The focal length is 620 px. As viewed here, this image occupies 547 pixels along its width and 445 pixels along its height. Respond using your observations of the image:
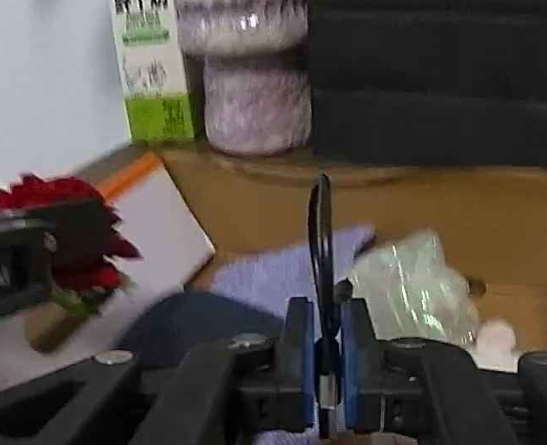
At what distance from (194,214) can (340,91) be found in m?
0.177

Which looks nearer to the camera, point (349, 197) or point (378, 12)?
point (349, 197)

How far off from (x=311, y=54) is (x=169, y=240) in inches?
8.51

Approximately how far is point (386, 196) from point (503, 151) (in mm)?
162

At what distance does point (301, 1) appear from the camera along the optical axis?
506mm

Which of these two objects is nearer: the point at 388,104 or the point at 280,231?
the point at 280,231

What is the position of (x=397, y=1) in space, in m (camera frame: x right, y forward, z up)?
(0.091, 0.438, 0.164)

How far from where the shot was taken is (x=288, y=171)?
0.350 metres

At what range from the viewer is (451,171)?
0.309 metres

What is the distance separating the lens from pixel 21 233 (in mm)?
136

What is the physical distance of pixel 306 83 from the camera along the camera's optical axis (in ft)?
1.830

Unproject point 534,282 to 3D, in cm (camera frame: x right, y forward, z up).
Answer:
(14.0, 31.5, -3.4)

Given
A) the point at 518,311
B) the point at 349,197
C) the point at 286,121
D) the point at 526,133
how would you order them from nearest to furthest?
1. the point at 518,311
2. the point at 349,197
3. the point at 526,133
4. the point at 286,121

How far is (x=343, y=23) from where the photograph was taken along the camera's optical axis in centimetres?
46.4

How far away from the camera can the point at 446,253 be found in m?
0.330

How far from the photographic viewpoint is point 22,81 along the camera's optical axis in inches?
34.10

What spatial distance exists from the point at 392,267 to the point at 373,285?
0.011m

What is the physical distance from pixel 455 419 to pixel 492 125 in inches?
15.70

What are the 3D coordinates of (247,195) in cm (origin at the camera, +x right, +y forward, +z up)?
(-1.5, 36.2, 1.6)

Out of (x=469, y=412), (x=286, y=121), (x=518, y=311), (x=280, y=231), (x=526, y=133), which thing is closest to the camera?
(x=469, y=412)

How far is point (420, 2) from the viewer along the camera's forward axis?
430mm

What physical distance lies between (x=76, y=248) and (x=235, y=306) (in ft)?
0.319

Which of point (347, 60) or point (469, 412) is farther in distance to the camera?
point (347, 60)
